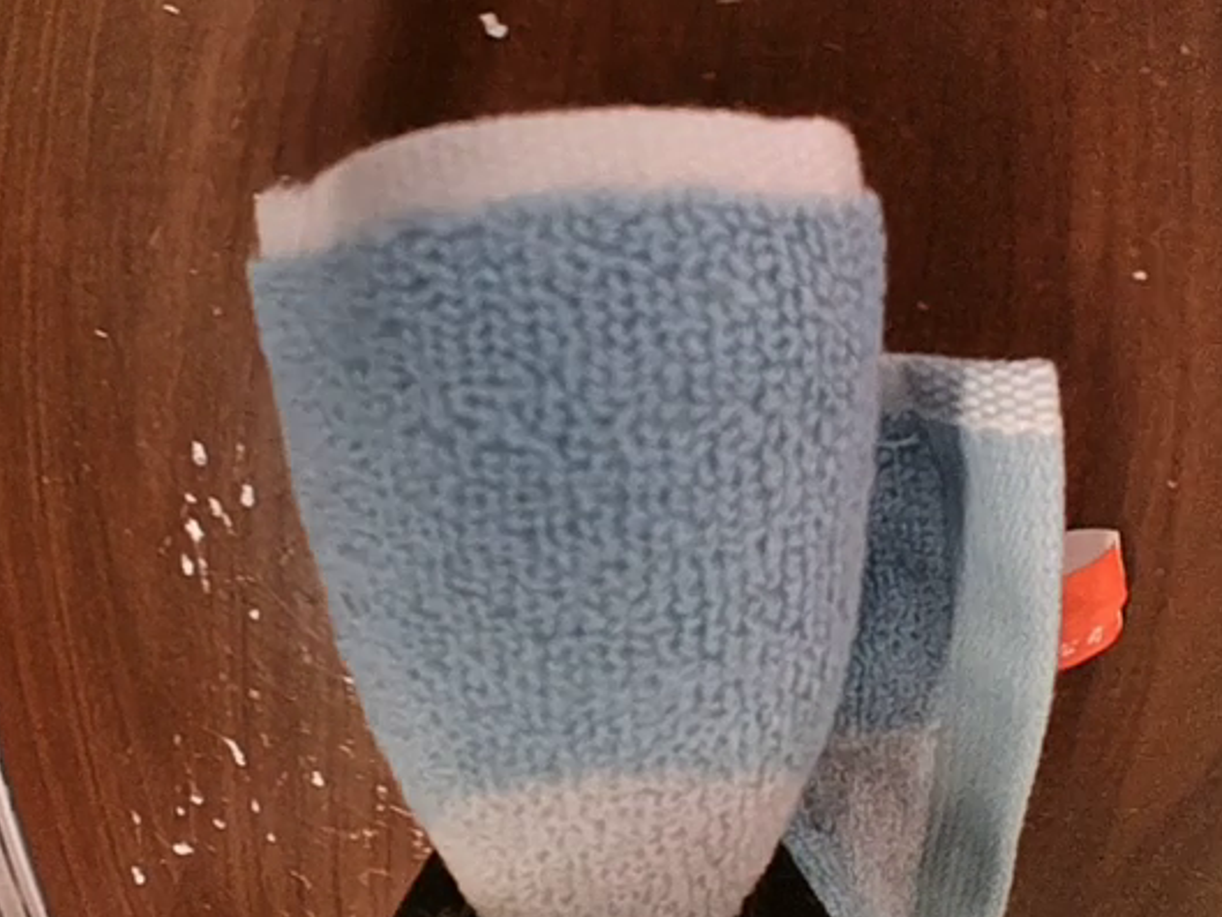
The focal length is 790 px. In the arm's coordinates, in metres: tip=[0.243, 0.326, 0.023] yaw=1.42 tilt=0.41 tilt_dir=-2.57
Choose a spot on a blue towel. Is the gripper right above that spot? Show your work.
Blue towel: at (583, 384)
Spot straight below the gripper: (642, 752)
Error right in the image ≈ 0.009 m (measured in the arm's xy plane; from this camera angle, the point appears left of the landing spot)
Error up in the image ≈ 0.060 m
Image right, in the arm's axes = (cos(yaw), sin(yaw)) = (cos(1.42), sin(1.42)) = (0.150, 0.989)
Image up, in the arm's axes = (-sin(yaw), cos(yaw)) = (-0.989, 0.150)
Move = error right * image right + error up * image up = 0.009 * (0.150, 0.989) + 0.060 * (-0.989, 0.150) = (-0.058, 0.018) m
New position = tip + move = (0.243, 0.326) + (-0.058, 0.018) = (0.185, 0.344) m
Length of the move = sqrt((-0.058)^2 + 0.018^2) = 0.061 m
Lined up (within 0.02 m)? 0.061 >= 0.02, so no
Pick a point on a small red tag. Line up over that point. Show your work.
Small red tag: at (1091, 622)
Spot straight below the gripper: (642, 752)
Error right in the image ≈ 0.061 m
Error up in the image ≈ 0.024 m
Image right, in the arm's axes = (cos(yaw), sin(yaw)) = (cos(1.42), sin(1.42)) = (0.150, 0.989)
Image up, in the arm's axes = (-sin(yaw), cos(yaw)) = (-0.989, 0.150)
Move = error right * image right + error up * image up = 0.061 * (0.150, 0.989) + 0.024 * (-0.989, 0.150) = (-0.015, 0.064) m
New position = tip + move = (0.243, 0.326) + (-0.015, 0.064) = (0.228, 0.390) m
Length of the move = sqrt((-0.015)^2 + 0.064^2) = 0.066 m
Lined up already (within 0.02 m)? 0.066 >= 0.02, so no
